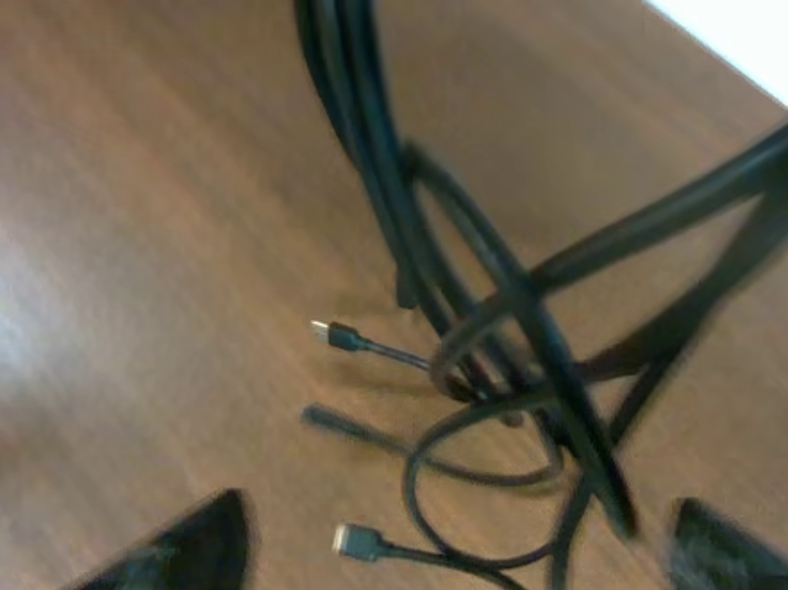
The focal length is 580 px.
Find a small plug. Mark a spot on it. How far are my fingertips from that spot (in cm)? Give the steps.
Where the fingertips would meet: pixel (464, 532), depth: about 9.5 cm
Small plug: pixel (360, 544), depth: about 35.3 cm
Forward = object depth - fingertip depth = 35.3 - 9.5 = 25.8 cm
Right of the fingertips: about -6.4 cm
Down from the fingertips: about 10.2 cm
Straight-line distance = sqrt(forward^2 + right^2 + down^2) = sqrt(25.8^2 + (-6.4)^2 + 10.2^2) = 28.5 cm
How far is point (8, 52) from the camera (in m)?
0.47
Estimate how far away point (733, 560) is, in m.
0.07
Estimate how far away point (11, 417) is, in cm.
36.1
